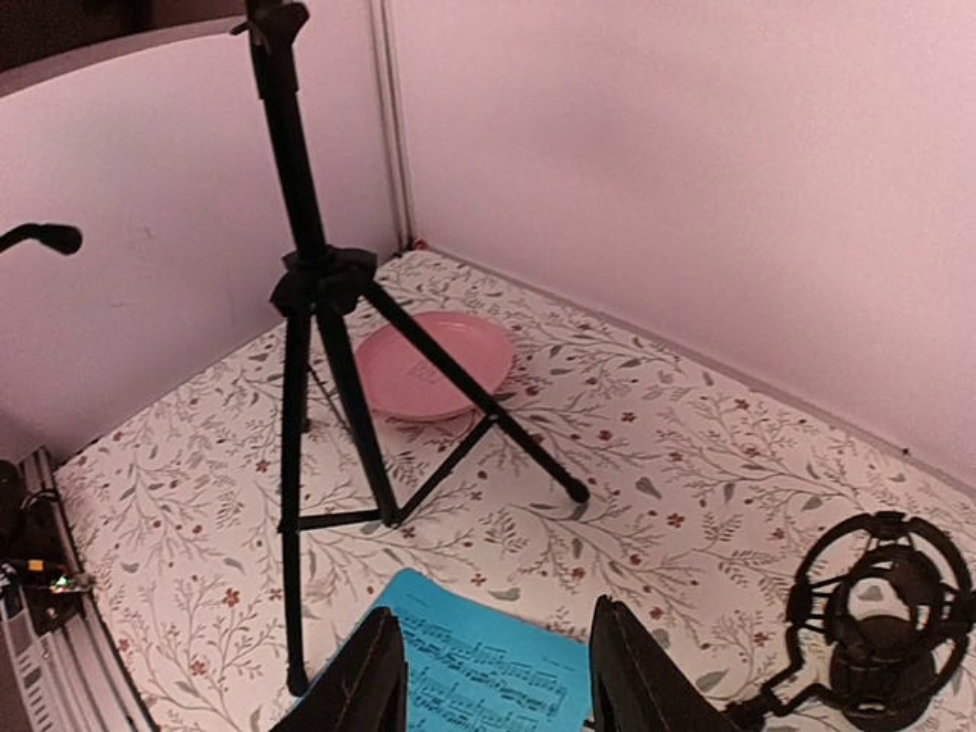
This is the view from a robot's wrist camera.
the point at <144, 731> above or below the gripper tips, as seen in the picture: Below.
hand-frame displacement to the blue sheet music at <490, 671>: 0.0 centimetres left, then 28.2 centimetres down, then 15.8 centimetres forward.
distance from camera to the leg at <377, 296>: 31.4 centimetres.
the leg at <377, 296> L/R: Left.
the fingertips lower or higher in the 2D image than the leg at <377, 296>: Lower.
